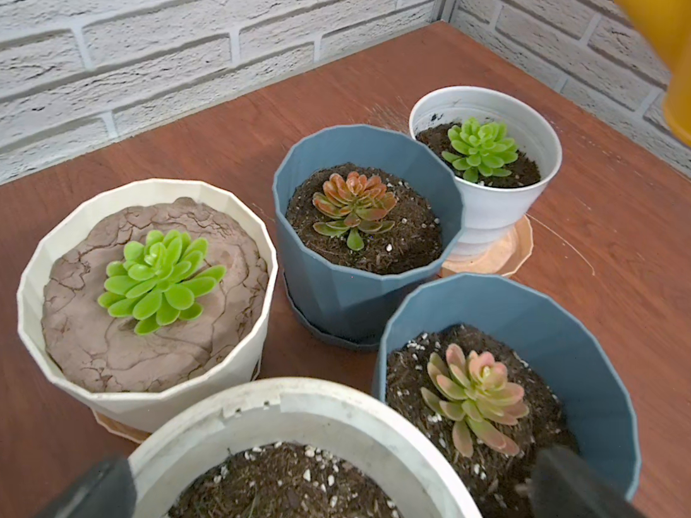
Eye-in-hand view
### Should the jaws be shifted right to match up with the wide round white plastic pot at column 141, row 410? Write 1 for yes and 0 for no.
0

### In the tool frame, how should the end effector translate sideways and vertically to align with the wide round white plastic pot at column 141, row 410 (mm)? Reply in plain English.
You'd move 100 millimetres left and 90 millimetres down.

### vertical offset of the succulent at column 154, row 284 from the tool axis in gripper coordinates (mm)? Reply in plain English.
Go 49 millimetres down.

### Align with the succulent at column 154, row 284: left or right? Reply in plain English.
That's left.

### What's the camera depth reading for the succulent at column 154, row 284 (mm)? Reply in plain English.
240 millimetres.

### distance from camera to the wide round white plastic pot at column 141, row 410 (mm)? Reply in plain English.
Its depth is about 217 millimetres.

